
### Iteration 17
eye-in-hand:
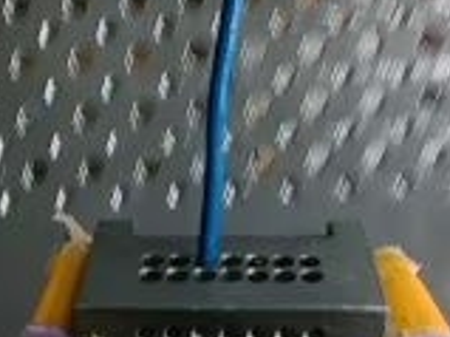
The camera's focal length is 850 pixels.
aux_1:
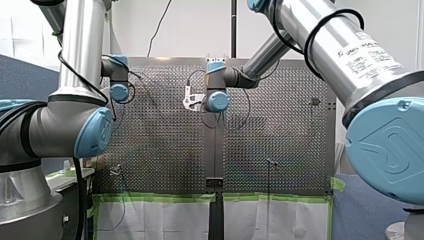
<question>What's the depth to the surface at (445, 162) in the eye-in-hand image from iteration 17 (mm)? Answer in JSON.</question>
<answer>{"answer_mm": 296}</answer>

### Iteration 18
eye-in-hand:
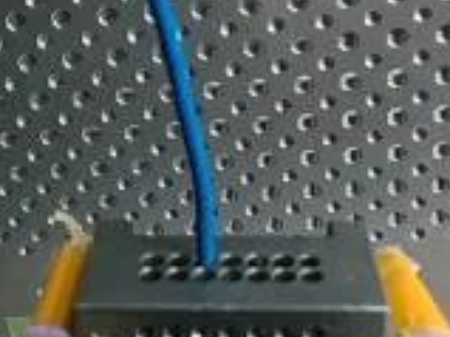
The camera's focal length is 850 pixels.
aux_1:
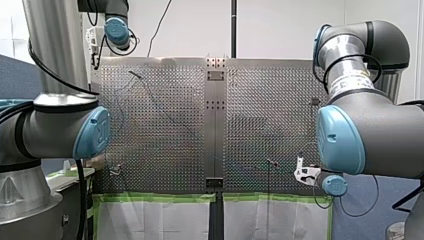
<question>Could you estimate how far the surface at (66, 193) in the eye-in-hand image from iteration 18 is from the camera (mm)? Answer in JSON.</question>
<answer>{"answer_mm": 411}</answer>
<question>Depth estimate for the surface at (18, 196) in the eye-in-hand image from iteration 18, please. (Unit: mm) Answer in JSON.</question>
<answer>{"answer_mm": 414}</answer>
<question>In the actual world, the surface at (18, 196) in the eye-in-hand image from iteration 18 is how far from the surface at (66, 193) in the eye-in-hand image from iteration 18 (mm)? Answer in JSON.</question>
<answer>{"answer_mm": 24}</answer>
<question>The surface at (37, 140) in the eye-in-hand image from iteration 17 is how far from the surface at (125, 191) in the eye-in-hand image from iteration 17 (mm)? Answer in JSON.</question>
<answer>{"answer_mm": 35}</answer>
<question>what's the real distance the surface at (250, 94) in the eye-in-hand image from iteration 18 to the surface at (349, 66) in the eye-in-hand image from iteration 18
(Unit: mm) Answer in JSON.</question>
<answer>{"answer_mm": 45}</answer>
